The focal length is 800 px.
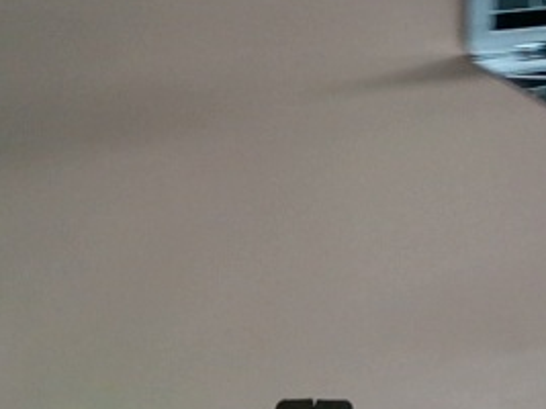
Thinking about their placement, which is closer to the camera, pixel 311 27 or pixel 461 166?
pixel 311 27

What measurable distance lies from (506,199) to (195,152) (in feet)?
0.719

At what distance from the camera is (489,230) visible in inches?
22.04

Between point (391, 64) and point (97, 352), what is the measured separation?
0.284m

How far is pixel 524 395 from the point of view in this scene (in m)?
0.655

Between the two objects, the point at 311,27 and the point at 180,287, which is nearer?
the point at 311,27

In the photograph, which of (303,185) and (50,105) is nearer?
(50,105)

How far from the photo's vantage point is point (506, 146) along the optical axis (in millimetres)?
525

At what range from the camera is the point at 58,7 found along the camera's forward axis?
443 millimetres

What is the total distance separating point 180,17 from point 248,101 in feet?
0.217

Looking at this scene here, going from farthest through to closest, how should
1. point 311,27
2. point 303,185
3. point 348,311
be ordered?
point 348,311
point 303,185
point 311,27

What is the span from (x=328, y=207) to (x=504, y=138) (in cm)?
12.8

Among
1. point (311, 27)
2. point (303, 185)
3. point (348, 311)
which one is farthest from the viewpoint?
point (348, 311)

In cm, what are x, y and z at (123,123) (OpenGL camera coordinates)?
(-8.8, 4.9, -48.4)

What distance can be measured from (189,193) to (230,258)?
5.9cm

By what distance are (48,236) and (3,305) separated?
61mm

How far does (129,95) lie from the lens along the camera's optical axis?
1.557 feet

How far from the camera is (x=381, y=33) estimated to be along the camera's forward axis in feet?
1.547

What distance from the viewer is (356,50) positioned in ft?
1.559

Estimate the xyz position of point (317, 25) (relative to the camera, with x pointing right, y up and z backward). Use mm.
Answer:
(27, 106, -465)

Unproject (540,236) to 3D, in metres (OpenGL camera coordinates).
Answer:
(0.197, -0.024, -0.568)

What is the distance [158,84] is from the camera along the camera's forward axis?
0.473 metres

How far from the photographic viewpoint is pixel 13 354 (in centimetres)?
56.4
